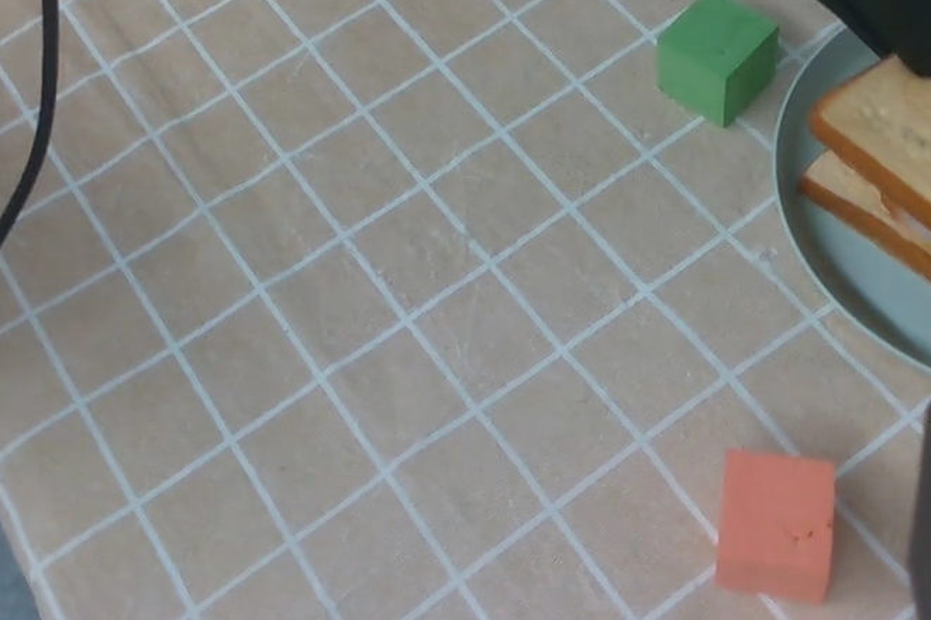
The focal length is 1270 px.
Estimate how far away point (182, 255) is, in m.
0.523
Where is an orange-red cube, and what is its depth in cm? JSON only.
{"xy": [776, 520], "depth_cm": 40.0}
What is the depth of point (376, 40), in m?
0.573
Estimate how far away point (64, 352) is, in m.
0.505
